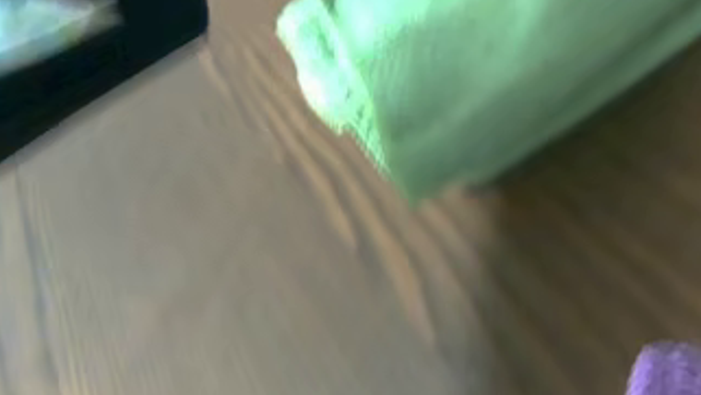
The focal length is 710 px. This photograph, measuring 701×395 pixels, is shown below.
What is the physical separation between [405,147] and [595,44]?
6.3 centimetres

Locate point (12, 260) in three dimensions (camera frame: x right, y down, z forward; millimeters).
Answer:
(-251, 48, 545)

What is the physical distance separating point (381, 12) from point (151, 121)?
0.257 m

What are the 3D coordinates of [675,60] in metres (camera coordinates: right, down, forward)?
(0.101, -0.043, 0.215)

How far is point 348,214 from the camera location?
0.297m

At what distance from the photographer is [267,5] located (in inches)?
16.59

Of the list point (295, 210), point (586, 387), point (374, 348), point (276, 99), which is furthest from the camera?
point (276, 99)

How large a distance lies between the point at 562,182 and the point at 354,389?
0.104 meters

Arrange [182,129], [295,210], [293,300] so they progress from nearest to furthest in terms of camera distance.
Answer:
[293,300], [295,210], [182,129]

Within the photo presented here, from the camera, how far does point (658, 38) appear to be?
20.8 centimetres

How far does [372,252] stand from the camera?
277 millimetres

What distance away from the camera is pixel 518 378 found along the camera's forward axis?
0.690 ft

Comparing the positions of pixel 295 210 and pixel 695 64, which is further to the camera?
pixel 295 210

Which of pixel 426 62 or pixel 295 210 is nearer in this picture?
pixel 426 62

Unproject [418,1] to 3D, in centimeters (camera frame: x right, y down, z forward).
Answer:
(2.4, -6.7, 24.6)

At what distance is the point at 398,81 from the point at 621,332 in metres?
0.106

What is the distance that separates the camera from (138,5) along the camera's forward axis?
0.472 feet

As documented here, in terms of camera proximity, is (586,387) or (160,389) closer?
(586,387)

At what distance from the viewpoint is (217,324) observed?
1.083ft

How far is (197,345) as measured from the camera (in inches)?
13.16

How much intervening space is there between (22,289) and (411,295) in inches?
14.17

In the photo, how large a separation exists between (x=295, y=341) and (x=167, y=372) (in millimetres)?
90

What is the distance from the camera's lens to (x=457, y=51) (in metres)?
0.229
